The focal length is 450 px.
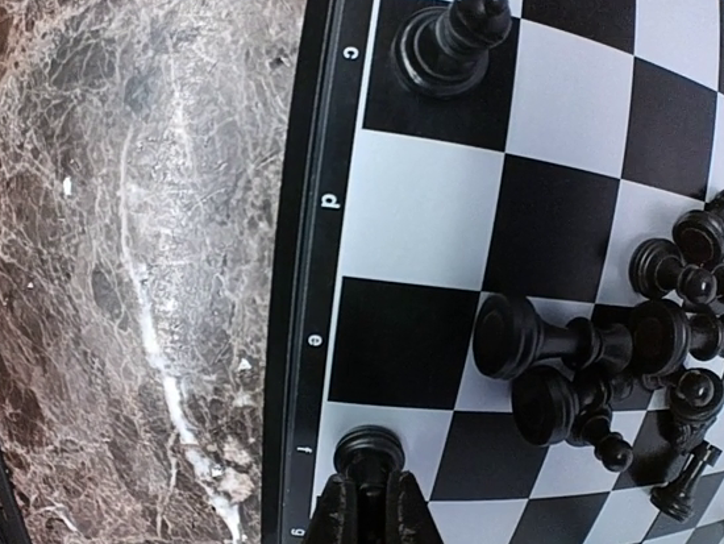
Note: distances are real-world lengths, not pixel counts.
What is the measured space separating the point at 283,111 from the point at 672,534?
209 mm

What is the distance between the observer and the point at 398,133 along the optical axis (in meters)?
0.09

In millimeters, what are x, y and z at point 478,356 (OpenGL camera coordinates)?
(26, -19, -96)

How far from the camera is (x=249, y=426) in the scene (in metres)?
0.13

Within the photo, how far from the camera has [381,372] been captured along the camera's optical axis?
10.4cm

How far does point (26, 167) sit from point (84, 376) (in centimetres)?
6.5

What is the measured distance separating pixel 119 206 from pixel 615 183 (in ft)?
0.41

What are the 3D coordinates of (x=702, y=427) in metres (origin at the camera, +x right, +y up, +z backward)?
(0.103, -0.048, -0.105)

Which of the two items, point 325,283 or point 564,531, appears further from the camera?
point 564,531

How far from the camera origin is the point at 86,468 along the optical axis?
12.8 cm

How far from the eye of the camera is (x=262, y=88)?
103 mm

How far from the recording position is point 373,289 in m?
0.10

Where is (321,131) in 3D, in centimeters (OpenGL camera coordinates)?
(-0.8, 2.9, -9.0)

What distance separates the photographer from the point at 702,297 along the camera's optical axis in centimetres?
8.0

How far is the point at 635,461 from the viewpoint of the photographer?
11.8 cm

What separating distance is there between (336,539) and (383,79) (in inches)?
3.47

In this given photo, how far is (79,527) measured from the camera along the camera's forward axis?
5.36 inches

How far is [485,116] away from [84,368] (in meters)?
0.13

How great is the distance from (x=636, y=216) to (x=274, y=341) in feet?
0.31

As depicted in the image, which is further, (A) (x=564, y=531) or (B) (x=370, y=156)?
(A) (x=564, y=531)
